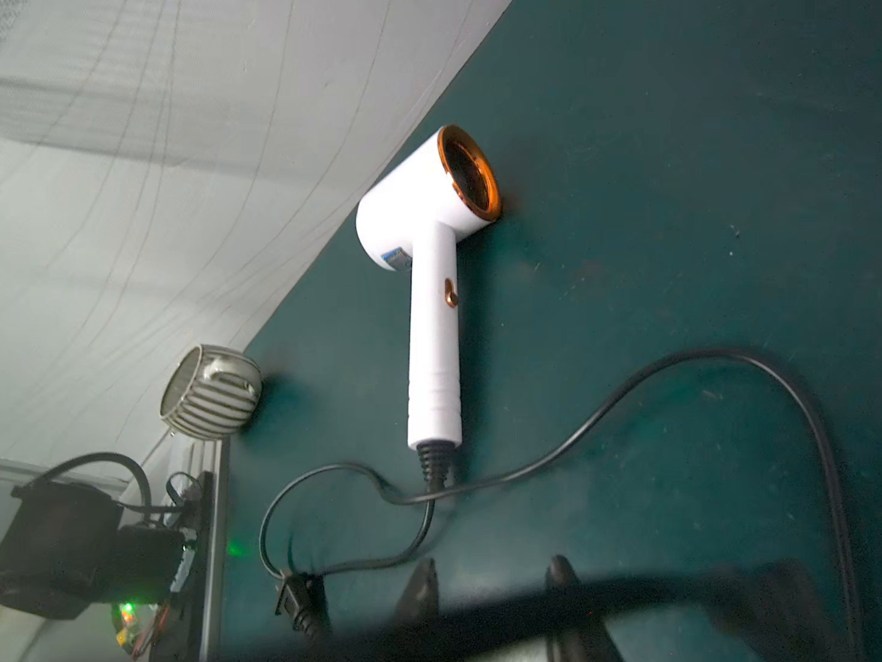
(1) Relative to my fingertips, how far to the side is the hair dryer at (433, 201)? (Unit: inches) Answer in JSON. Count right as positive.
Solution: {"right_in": -1.7}
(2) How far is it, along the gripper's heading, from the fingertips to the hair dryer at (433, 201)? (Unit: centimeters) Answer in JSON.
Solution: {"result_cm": 26.7}
